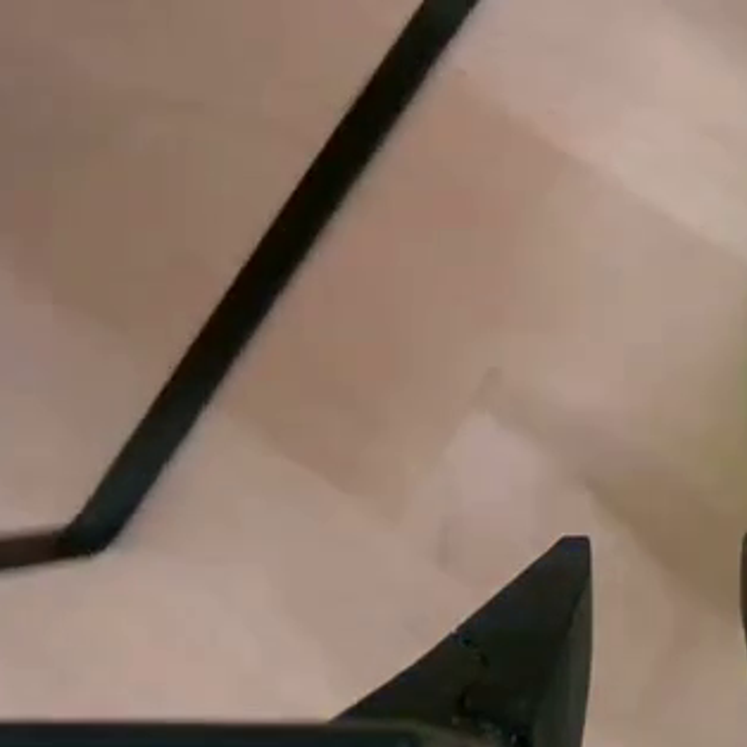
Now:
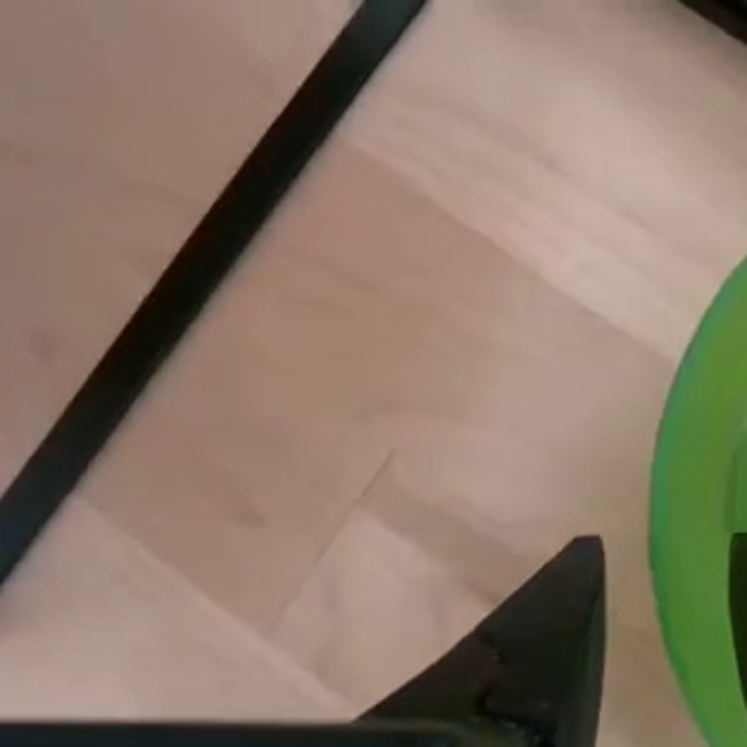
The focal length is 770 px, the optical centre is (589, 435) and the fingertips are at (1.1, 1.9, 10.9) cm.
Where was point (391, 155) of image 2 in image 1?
[487, 82]
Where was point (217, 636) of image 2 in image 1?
[347, 531]
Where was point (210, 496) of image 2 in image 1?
[336, 404]
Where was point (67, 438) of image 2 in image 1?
[199, 362]
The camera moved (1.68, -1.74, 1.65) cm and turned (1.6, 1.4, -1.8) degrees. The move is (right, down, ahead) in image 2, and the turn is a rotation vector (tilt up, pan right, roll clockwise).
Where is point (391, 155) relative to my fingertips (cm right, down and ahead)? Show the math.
In image 1: (487, 82)
Lens distortion: small
With the camera's turn undone = (487, 82) rotated by (-1.6, -1.4, 1.8) degrees = (480, 103)
Shift in x = 480 - 391 = 89 px
Pixels from centre = 480 - 589 = -109 px
Depth = (focal length * move right - pixels from centre * move ahead) / shift = (770 * 1.68 - (-109) * 1.65) / 89 = (1293.6 - (-179.85)) / 89 = 1473.45 / 89 = 16.6 cm
Right of the camera = (x - centre x) * depth / focal length = (391 - 589) * 16.6 / 770 = -4.3 cm
Down from the camera = (y - centre y) * depth / focal length = (155 - 435) * 16.6 / 770 = -6.0 cm
From the fingertips = (right, down, depth) - fingertips = (-4.3, -6.0, 16.6) - (1.1, 1.9, 10.9) = (-5.4, -7.9, 5.7) cm
Would the fingertips close on that exact spot? no
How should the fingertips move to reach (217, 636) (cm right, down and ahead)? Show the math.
In image 1: (347, 531)
Lens distortion: small
With the camera's turn undone = (347, 531) rotated by (-1.6, -1.4, 1.8) degrees = (322, 546)
Shift in x = 322 - 217 = 105 px
Pixels from centre = 322 - 589 = -267 px
Depth = (focal length * move right - pixels from centre * move ahead) / shift = (770 * 1.68 - (-267) * 1.65) / 105 = (1293.6 - (-440.55)) / 105 = 1734.15 / 105 = 16.5 cm
Right of the camera = (x - centre x) * depth / focal length = (217 - 589) * 16.5 / 770 = -8.0 cm
Down from the camera = (y - centre y) * depth / focal length = (636 - 435) * 16.5 / 770 = 4.3 cm
From the fingertips = (right, down, depth) - fingertips = (-8.0, 4.3, 16.5) - (1.1, 1.9, 10.9) = (-9.1, 2.4, 5.6) cm
Would the fingertips close on that exact spot? no
